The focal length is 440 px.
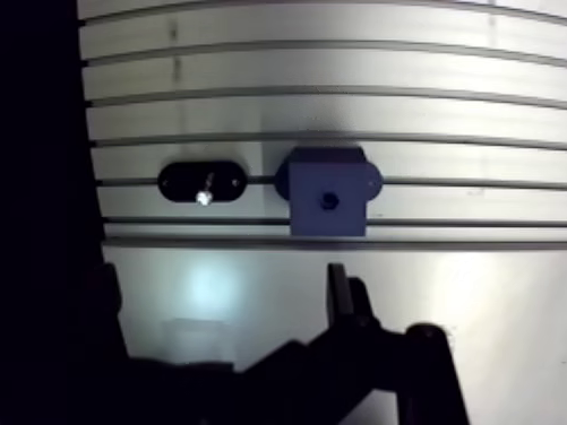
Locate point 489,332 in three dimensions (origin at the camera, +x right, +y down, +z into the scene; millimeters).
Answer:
(275, 160, 517)

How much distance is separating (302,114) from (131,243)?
0.868ft

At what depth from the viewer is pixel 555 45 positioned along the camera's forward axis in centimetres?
39.3

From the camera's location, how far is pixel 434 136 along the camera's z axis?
17.88 inches

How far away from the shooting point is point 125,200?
51.2cm

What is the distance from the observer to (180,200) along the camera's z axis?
48.6 cm

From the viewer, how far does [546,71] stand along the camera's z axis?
15.99 inches

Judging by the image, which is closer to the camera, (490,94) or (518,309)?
(490,94)

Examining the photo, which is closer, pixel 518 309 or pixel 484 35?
pixel 484 35

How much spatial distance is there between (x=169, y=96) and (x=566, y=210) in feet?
1.638

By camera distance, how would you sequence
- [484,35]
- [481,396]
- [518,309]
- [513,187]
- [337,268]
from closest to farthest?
[337,268]
[484,35]
[513,187]
[518,309]
[481,396]

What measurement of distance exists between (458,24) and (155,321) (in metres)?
0.523

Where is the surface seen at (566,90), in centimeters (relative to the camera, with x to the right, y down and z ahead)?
(32.5, -14.4, 41.0)

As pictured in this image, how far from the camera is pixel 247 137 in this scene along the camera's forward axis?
0.478 metres

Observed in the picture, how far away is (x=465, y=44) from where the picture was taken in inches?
16.09

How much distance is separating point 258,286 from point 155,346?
0.187 m

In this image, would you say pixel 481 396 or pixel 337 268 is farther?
pixel 481 396

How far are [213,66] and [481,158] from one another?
0.314 m

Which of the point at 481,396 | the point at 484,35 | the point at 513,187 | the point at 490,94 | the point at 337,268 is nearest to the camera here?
the point at 337,268

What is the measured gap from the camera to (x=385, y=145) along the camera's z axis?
0.459 m

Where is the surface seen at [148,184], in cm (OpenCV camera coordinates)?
(-16.2, -3.4, 50.5)

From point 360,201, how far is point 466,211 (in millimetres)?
153

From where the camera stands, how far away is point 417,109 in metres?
0.441
